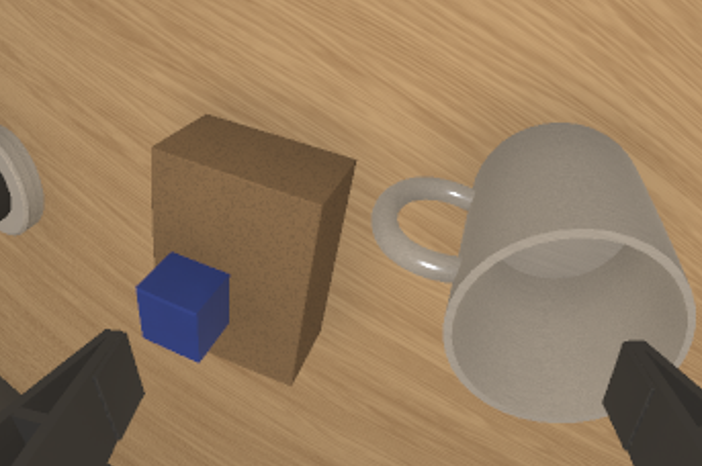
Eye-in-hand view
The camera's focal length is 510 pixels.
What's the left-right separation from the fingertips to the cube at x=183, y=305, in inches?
3.4 in left

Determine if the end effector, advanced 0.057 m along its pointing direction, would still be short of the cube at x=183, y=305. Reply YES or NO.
YES

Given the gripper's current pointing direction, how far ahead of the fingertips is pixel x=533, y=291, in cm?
13.3 cm

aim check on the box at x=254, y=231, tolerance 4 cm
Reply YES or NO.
NO

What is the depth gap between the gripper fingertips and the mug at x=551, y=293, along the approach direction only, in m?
0.131 m

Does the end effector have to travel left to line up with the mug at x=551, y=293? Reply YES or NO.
NO

